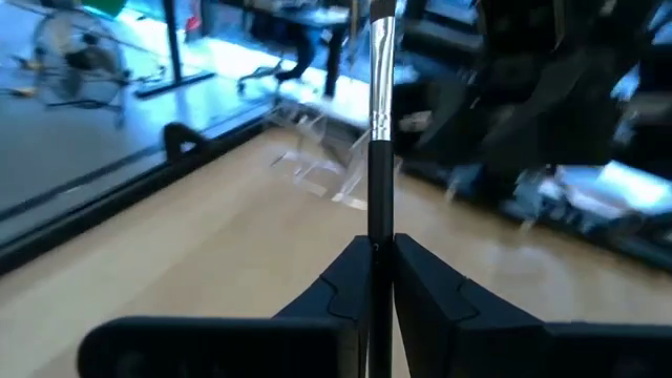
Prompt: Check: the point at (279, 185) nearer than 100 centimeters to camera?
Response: yes

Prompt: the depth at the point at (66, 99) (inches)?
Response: 83.1 inches

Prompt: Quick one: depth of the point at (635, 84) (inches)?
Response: 7.2 inches

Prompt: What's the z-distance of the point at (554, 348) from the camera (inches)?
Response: 1.4 inches

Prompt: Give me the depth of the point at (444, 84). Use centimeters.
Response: 23.2 centimeters

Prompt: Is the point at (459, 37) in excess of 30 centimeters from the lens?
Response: yes

